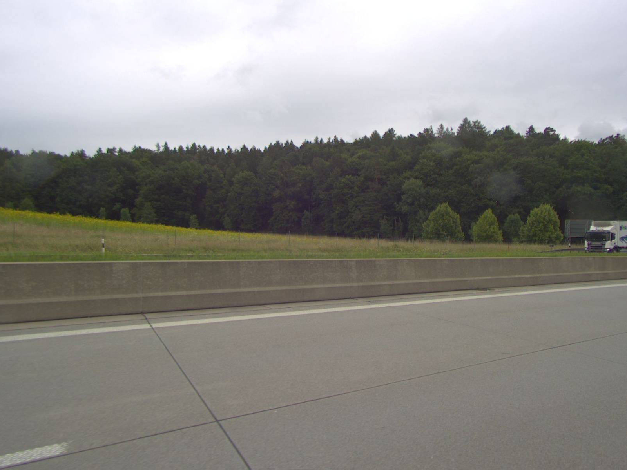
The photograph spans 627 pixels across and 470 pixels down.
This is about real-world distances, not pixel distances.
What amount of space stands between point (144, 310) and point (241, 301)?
201cm

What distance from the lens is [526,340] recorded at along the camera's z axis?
19.1 ft

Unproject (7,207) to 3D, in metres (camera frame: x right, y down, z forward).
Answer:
(-32.82, -2.83, 40.46)

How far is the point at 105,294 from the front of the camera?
7122mm

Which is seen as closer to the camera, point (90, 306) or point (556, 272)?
point (90, 306)

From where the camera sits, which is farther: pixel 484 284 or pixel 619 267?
pixel 619 267

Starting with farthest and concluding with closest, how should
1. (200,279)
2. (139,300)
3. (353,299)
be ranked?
(353,299), (200,279), (139,300)

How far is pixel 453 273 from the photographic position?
12248mm

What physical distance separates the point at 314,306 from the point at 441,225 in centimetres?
5135

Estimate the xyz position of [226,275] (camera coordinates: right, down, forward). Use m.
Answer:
(-1.92, 0.86, 8.43)

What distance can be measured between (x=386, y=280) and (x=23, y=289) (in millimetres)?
8200

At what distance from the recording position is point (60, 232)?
1215 inches

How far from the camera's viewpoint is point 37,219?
126ft

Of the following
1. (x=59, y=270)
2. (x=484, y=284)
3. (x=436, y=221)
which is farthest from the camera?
(x=436, y=221)

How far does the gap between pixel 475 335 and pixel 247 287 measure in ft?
15.5

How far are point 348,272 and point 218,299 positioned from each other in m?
3.52

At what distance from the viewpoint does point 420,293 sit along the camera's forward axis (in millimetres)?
10092

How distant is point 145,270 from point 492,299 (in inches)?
323

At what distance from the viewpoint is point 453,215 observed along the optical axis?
56.3 meters

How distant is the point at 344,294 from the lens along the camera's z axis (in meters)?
9.93

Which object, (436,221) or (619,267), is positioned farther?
(436,221)

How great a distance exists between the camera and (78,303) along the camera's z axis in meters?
6.89

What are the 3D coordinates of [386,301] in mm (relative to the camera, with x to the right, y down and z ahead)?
(1673, 1478, 8943)
